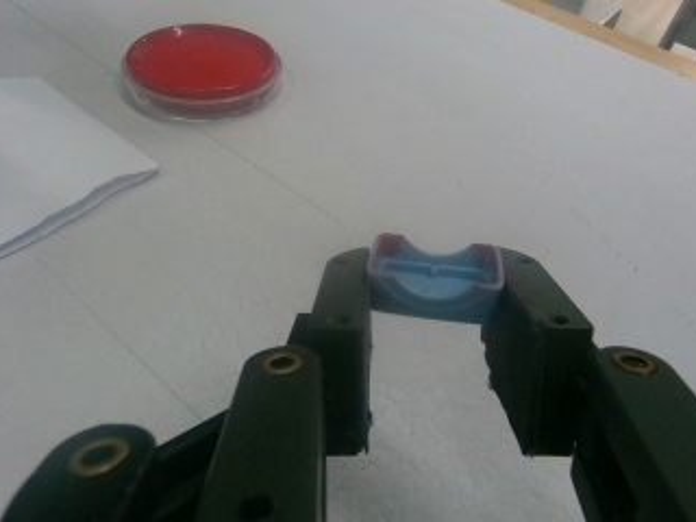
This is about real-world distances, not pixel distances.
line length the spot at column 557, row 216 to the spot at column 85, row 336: 197 millimeters.
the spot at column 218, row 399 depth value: 148 millimeters.
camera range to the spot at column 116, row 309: 167 millimeters.
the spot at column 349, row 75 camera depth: 284 millimeters.
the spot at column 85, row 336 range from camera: 159 millimeters.
